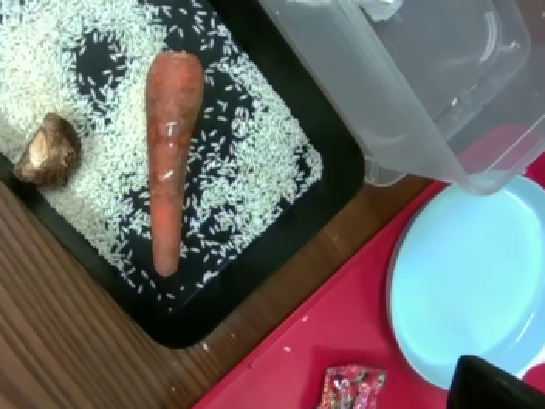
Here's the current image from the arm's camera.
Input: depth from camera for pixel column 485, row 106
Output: 41.7 centimetres
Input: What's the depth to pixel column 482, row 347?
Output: 46.4 centimetres
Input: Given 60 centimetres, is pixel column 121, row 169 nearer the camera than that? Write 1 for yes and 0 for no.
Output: 1
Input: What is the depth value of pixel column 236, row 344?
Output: 37.7 centimetres
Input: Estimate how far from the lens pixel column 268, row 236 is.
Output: 37.0 centimetres
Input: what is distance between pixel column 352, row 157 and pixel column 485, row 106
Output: 13.5 centimetres
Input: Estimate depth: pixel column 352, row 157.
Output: 35.7 centimetres
